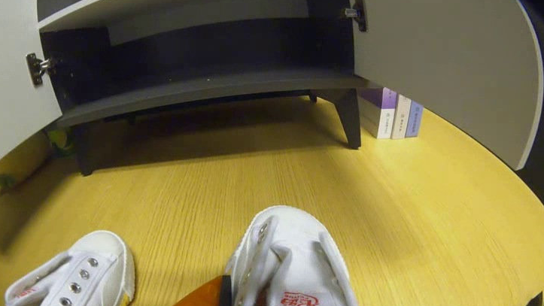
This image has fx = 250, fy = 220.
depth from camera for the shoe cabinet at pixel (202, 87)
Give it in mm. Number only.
293
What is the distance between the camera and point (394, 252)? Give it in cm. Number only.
20.0
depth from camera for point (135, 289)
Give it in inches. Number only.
6.5
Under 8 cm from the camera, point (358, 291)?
No
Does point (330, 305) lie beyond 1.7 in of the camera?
Yes
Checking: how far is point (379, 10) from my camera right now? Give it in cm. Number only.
20.6
